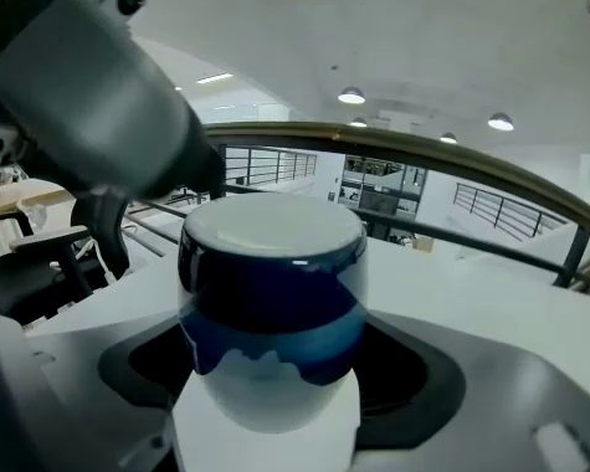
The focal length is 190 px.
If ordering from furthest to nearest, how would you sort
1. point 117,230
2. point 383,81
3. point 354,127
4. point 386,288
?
point 383,81 → point 117,230 → point 354,127 → point 386,288

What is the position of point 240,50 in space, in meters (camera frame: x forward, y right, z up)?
(2.068, -0.802, 2.920)

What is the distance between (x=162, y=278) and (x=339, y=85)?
506.0 cm

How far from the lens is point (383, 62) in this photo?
273.0 centimetres

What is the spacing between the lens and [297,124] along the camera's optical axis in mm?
487

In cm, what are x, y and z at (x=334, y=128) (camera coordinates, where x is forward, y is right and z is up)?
(45.4, 11.1, 28.6)

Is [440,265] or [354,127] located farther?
[354,127]

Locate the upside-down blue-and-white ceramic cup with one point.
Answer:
(270, 314)

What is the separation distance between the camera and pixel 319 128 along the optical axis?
0.466 meters

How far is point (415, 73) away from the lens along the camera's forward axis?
9.630 ft

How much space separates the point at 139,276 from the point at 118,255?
0.710m

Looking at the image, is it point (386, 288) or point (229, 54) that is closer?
point (386, 288)

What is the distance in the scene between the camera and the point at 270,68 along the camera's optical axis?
2.710m

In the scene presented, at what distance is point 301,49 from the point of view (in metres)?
2.353

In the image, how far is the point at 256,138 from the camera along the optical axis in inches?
21.21

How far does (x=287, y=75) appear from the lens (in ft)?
9.889

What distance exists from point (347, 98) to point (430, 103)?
300.8cm

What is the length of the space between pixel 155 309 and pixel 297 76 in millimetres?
4491
